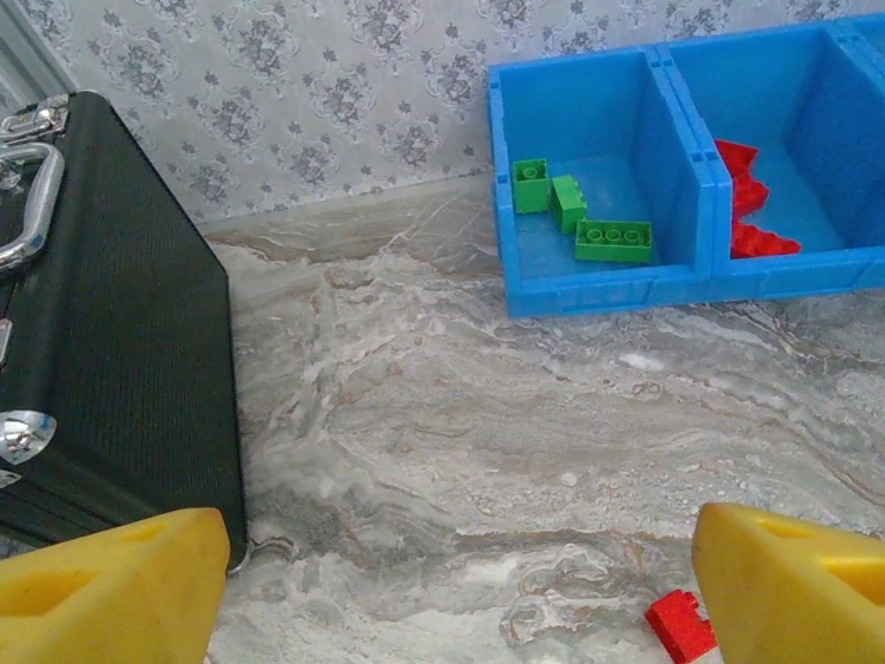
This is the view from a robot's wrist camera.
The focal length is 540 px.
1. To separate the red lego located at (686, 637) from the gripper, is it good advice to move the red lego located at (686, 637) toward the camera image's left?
no
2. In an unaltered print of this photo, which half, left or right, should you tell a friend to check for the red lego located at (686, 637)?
right
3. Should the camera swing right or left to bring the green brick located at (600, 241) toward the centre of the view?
right
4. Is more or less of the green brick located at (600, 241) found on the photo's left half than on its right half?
less
